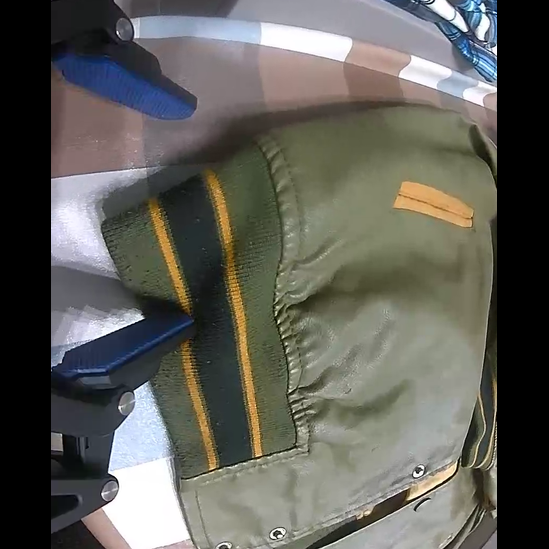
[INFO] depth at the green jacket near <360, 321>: 15.1 cm
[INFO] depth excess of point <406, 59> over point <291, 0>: 6.4 cm
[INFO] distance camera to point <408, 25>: 14.9 cm
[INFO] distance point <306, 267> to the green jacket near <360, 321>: 4.1 cm
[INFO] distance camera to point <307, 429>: 15.0 cm
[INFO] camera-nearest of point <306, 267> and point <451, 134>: point <306, 267>
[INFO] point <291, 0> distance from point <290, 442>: 21.7 cm
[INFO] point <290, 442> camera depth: 14.7 cm
